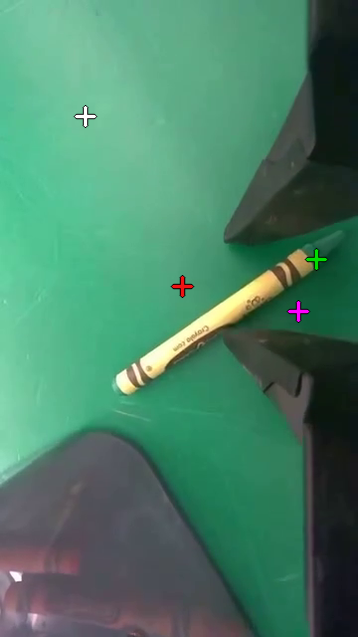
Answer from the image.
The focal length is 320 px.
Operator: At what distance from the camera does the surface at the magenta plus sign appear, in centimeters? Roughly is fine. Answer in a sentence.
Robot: The surface at the magenta plus sign appears at a camera distance of 11 cm.
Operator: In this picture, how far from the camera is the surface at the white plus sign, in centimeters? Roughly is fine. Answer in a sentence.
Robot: The depth of the surface at the white plus sign is 12 cm.
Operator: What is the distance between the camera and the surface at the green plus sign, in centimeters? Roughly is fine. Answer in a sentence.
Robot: The camera's distance to the surface at the green plus sign comes out to 10 cm.
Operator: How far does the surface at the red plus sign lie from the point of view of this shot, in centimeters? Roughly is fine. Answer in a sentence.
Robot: The surface at the red plus sign is at a depth of 11 cm.
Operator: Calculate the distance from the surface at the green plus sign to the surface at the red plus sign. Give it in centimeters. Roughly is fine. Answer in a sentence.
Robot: The segment joining the surface at the green plus sign and the surface at the red plus sign has a length of 5 cm.
